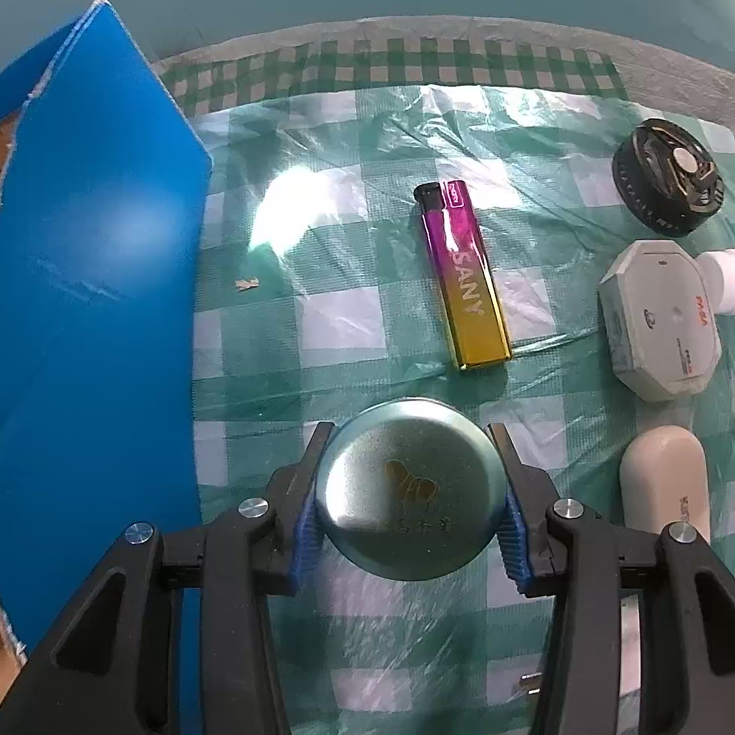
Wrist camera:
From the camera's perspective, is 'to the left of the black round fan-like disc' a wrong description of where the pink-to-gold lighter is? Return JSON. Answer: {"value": "no"}
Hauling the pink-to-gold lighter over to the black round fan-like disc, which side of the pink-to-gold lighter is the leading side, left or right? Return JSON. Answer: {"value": "right"}
